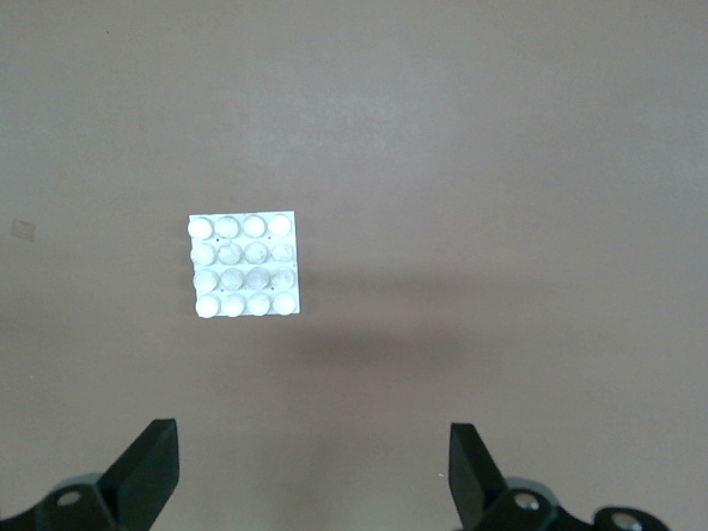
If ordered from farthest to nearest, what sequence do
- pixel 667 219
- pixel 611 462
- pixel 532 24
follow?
pixel 611 462, pixel 667 219, pixel 532 24

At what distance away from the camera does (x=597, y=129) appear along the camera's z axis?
54.7 cm

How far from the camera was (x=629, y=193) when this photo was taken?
559 millimetres

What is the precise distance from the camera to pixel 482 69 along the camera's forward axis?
53.6 centimetres

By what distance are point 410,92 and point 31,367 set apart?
0.597m

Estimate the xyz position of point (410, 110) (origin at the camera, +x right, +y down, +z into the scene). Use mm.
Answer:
(67, -182, 544)

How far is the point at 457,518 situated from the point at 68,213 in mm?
647

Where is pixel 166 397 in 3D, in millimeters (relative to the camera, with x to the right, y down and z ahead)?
(-247, 174, 605)

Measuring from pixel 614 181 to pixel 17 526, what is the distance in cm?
61.9

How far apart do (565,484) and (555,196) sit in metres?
0.387

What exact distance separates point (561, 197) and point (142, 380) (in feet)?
1.898

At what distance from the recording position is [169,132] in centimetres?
54.9

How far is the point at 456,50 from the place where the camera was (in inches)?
20.94

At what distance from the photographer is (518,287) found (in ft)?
1.898

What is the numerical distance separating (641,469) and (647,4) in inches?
22.82

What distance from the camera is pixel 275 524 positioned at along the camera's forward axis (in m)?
0.636

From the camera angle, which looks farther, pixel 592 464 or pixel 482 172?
pixel 592 464

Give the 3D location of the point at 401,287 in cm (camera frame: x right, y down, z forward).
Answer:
(5.9, 2.7, 57.9)

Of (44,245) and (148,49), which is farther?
(44,245)

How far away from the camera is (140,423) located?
0.611 m

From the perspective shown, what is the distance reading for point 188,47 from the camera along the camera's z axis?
53.2 cm

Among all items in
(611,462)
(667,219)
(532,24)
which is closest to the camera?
(532,24)
